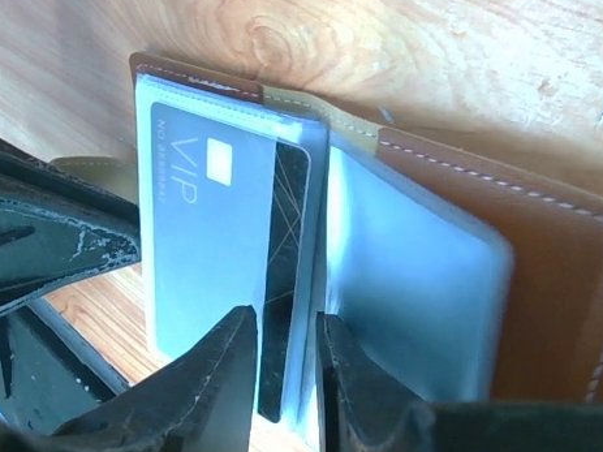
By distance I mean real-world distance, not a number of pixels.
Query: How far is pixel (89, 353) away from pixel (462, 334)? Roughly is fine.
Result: Approximately 9 in
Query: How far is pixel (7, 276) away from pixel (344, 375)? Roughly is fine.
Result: Approximately 5 in
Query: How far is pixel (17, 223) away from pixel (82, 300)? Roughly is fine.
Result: Approximately 4 in
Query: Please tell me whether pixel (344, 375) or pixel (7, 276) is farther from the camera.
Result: Pixel (7, 276)
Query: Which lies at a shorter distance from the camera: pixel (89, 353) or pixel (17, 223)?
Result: Pixel (17, 223)
